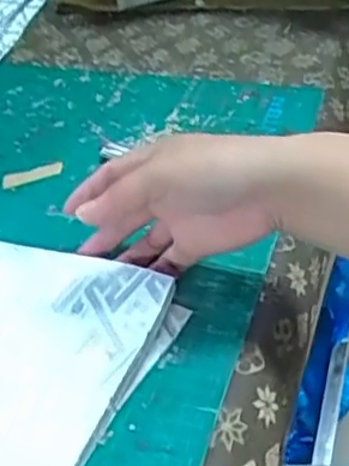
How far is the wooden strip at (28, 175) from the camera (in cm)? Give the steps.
Edges: (1, 184), (63, 168)
True span ≈ 4.8 cm
Span in pixels = √((63 − 1)² + (184 − 168)²) = 64 px
Focal length ≈ 700 px
Depth = focal length × true span ÷ span in pixels = 700 × 4.8 ÷ 64 = 52.5 cm
